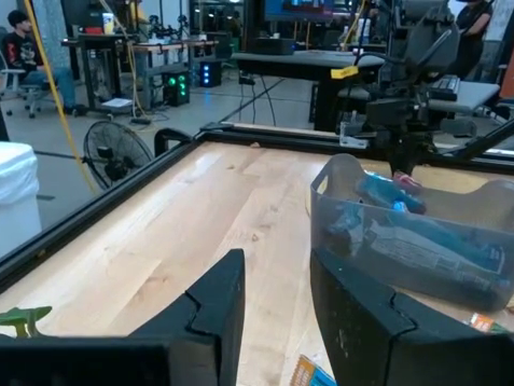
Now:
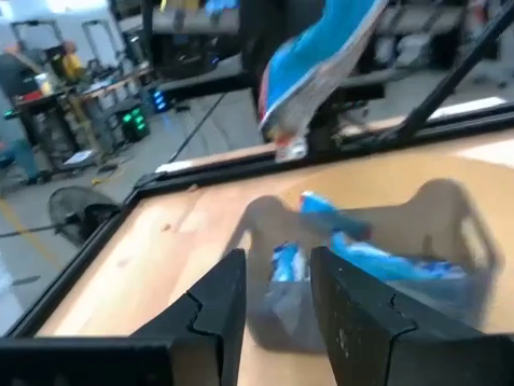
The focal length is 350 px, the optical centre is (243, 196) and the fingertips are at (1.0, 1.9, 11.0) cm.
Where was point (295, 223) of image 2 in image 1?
[359, 189]
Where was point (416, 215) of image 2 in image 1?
[473, 205]
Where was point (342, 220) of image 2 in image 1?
[403, 196]
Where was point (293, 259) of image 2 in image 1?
[358, 211]
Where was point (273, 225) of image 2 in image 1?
[342, 183]
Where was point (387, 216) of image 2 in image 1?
[448, 200]
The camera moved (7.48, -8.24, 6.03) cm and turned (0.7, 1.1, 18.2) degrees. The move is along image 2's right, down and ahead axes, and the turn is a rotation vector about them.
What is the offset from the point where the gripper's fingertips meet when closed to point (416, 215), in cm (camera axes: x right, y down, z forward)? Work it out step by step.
Same point in image 1: (473, 205)
Lens distortion: small
Corrected for the turn = (473, 205) rotated by (-0.7, -1.1, -18.2) degrees = (456, 139)
Disparity in y = 139 - 215 = -76 px
Pixels from centre = 139 - 196 = -57 px
Depth = (focal length * move down - pixels from centre * move ahead) / disparity = (350 * (-8.24) - (-57) * 6.03) / (-76) = (-2884 - (-343.71)) / (-76) = -2540.29 / (-76) = 33.4 cm
Right of the camera ~ 16.7 cm
Down from the camera ~ 1.7 cm
From the fingertips = (right, down, depth) - fingertips = (16.7, 1.7, 33.4) - (1.0, 1.9, 11.0) = (15.7, -0.2, 22.4) cm
Between the fingers? no
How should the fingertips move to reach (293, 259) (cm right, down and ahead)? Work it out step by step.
Same point in image 1: (358, 211)
Lens distortion: small
Corrected for the turn = (358, 211) rotated by (-0.7, -1.1, -18.2) degrees = (350, 180)
Disparity in y = 180 - 259 = -79 px
Pixels from centre = 180 - 196 = -16 px
Depth = (focal length * move down - pixels from centre * move ahead) / disparity = (350 * (-8.24) - (-16) * 6.03) / (-79) = (-2884 - (-96.48)) / (-79) = -2787.52 / (-79) = 35.3 cm
Right of the camera = (x - centre x) * depth / focal length = (293 - 243) * 35.3 / 350 = 5.0 cm
Down from the camera = (y - centre y) * depth / focal length = (259 - 196) * 35.3 / 350 = 6.4 cm
From the fingertips = (right, down, depth) - fingertips = (5.0, 6.4, 35.3) - (1.0, 1.9, 11.0) = (4.0, 4.5, 24.3) cm
Between the fingers? no
